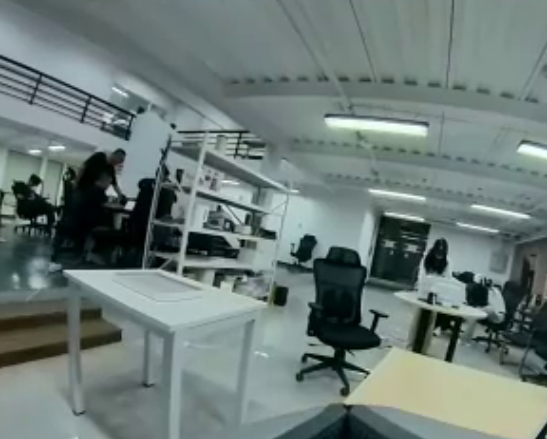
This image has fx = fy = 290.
Please report how much more distance separates the camera from the spot at column 306, row 118 than from the spot at column 534, row 341.
a. 5.15 m
b. 1.98 m
c. 8.31 m
d. 3.20 m
Answer: b.
How far does the camera sit from the spot at column 422, row 120?
a. 5.41 m
b. 9.25 m
c. 3.16 m
Answer: c.
Find which of the spot at column 489, row 133 and the spot at column 306, row 40 lies farther from the camera.
a. the spot at column 489, row 133
b. the spot at column 306, row 40
Answer: a.
